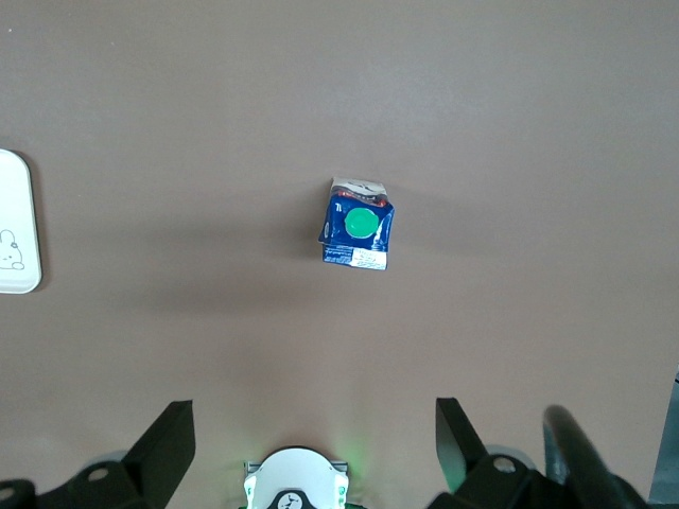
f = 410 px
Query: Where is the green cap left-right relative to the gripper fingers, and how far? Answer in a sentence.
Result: The TCP must translate sideways to align with the green cap, by 3.5 centimetres right.
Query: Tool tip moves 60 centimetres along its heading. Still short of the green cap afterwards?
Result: No
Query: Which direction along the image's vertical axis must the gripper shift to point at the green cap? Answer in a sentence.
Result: To aim directly at the green cap, the end effector must shift, in its own camera frame, up.
